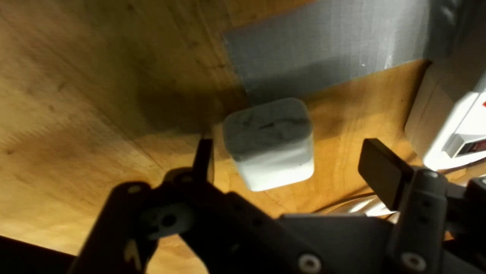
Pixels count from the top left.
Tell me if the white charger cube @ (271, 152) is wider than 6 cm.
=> No
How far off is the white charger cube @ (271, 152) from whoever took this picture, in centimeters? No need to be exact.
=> Around 13 cm
